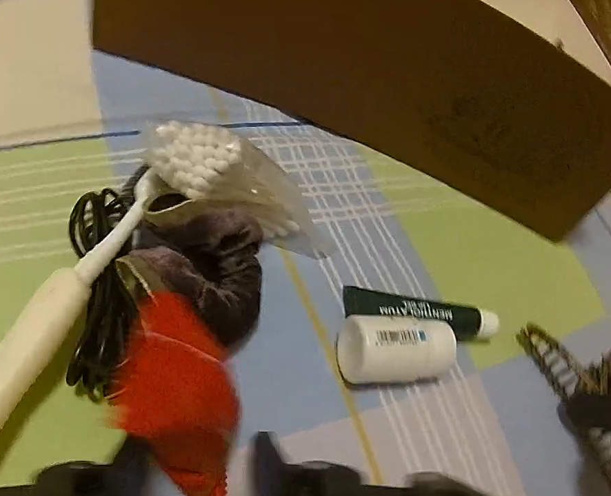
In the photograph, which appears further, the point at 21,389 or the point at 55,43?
the point at 55,43

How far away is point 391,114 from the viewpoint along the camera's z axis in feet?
0.966

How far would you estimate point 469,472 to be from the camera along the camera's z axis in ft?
0.678

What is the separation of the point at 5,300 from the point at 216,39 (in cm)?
18.6

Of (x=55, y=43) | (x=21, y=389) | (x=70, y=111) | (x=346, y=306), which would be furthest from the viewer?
(x=55, y=43)

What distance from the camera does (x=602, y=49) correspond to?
0.336m

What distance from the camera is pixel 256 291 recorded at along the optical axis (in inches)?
8.11

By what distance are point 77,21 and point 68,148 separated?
135 millimetres

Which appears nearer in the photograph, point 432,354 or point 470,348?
point 432,354

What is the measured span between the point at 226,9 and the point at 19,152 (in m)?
0.135

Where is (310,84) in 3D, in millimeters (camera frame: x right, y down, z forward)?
(6, -96, 291)

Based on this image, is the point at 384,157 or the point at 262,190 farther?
the point at 384,157

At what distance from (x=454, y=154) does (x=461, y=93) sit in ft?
0.144

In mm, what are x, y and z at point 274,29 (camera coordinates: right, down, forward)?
(-13, -121, 268)

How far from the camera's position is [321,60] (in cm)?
27.7

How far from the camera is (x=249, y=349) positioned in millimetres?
207

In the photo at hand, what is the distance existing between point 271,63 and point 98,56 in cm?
11.0

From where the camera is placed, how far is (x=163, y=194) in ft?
0.634

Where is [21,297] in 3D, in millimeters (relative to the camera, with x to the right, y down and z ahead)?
(-115, 18, 186)

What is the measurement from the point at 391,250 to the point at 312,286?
56mm

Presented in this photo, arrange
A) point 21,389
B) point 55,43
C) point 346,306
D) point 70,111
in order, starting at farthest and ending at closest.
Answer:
point 55,43, point 70,111, point 346,306, point 21,389

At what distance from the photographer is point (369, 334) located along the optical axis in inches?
7.80

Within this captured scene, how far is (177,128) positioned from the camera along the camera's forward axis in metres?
0.191
